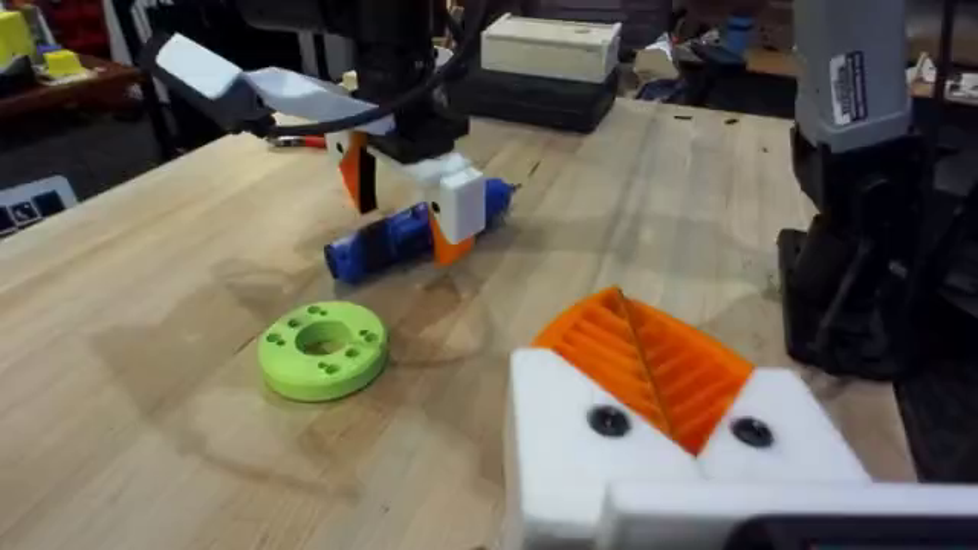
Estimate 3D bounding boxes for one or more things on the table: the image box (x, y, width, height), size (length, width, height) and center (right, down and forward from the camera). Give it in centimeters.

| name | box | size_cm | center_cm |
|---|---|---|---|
| green round disc | [258, 301, 130, 101] | [8.3, 8.1, 2.1] | [-11.6, 5.7, 39.3] |

